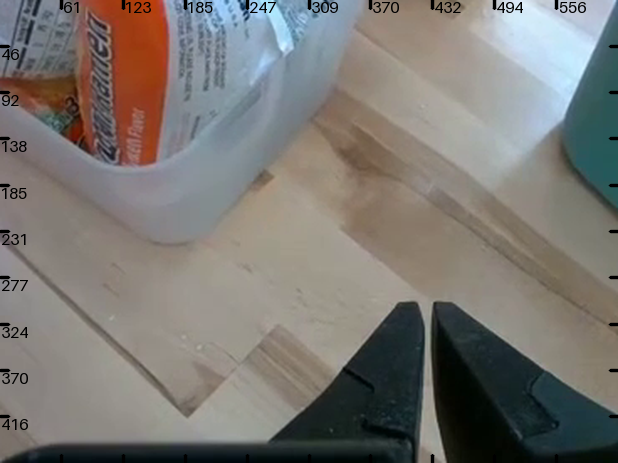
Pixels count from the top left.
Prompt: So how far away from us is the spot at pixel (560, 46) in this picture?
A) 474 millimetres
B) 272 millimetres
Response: B

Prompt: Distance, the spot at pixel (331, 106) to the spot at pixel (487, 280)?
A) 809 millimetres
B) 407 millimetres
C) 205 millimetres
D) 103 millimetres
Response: D

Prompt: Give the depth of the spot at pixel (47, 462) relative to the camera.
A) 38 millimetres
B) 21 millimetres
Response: A

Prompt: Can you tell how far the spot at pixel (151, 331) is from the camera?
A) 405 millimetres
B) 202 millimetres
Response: B

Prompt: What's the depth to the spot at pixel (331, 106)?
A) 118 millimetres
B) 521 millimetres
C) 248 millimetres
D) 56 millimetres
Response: C

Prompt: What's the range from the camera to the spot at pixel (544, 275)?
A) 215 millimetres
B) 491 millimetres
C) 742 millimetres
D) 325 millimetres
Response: A

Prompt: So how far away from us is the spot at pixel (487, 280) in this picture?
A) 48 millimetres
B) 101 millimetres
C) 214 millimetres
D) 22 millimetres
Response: C

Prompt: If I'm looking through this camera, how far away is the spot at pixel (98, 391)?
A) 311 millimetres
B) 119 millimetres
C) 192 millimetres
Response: C

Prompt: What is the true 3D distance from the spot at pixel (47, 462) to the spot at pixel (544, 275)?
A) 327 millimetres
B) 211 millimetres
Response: B

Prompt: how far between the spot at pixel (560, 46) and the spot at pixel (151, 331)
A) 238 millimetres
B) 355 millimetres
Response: A

